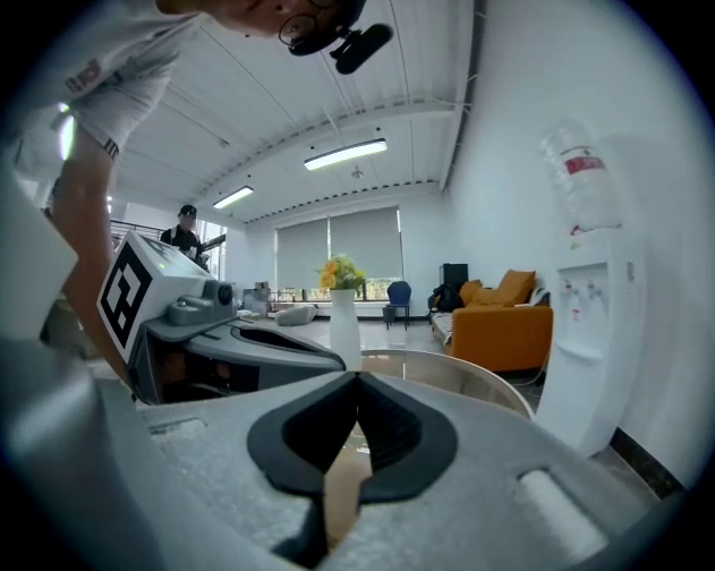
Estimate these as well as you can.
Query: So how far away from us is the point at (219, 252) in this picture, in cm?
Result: 496.4 cm
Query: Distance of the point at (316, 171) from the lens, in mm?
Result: 2897 mm
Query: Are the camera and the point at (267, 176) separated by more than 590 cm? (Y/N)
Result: N
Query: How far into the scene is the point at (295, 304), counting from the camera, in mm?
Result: 4346 mm
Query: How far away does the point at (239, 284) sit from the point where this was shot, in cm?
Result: 481.3 cm
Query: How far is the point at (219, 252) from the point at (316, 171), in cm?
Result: 463.1 cm
